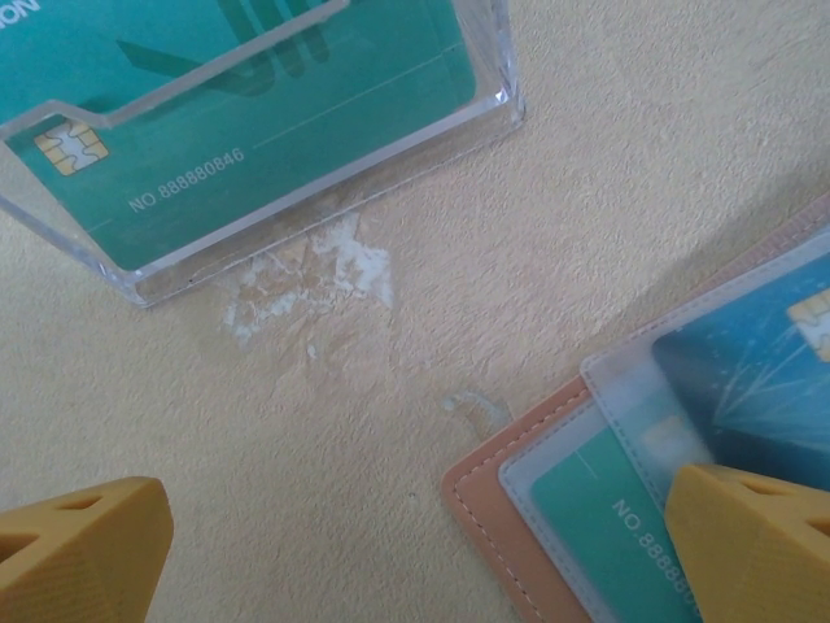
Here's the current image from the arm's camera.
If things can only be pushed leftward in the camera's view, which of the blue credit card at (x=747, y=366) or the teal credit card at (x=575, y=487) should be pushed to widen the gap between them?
The teal credit card

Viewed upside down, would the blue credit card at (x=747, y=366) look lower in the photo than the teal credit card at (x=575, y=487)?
Yes

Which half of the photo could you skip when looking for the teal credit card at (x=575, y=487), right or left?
Left

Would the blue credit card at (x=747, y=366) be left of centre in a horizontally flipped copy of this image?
Yes

